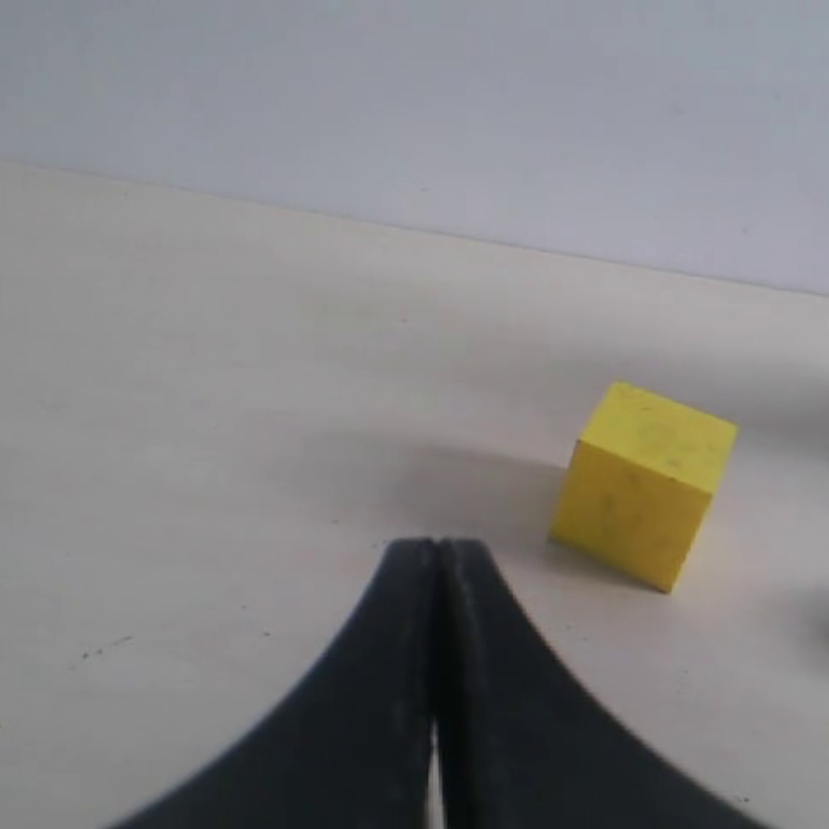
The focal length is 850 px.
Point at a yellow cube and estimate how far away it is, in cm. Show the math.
Position in the image: (648, 486)
Opposite edges: (608, 563), (673, 401)
Size in the image = √((673 − 608)² + (563 − 401)²) = 175 px
True size ≈ 8.1 cm
Distance from the camera = focal length × true size ÷ size in the image = 850 × 8.1 ÷ 175 = 39.3 cm
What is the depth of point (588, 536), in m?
0.391
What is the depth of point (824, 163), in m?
0.633
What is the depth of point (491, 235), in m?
0.679
